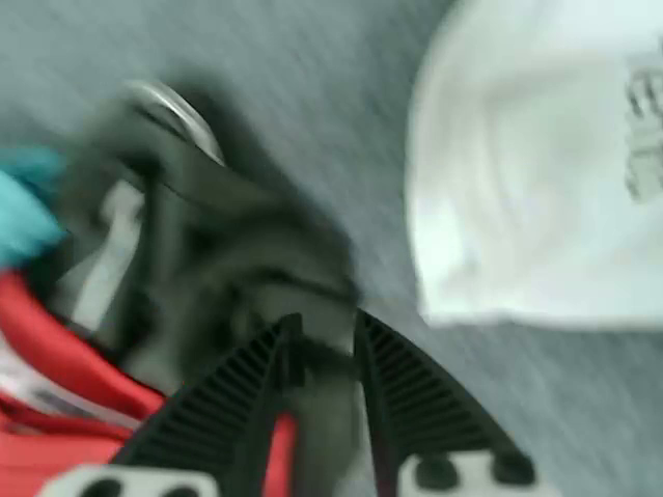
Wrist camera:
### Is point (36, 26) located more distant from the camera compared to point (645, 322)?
Yes.

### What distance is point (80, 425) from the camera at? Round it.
About 16 centimeters.

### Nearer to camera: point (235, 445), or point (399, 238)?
Point (235, 445).

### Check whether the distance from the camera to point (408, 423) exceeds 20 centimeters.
No.

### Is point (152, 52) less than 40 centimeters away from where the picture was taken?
Yes.

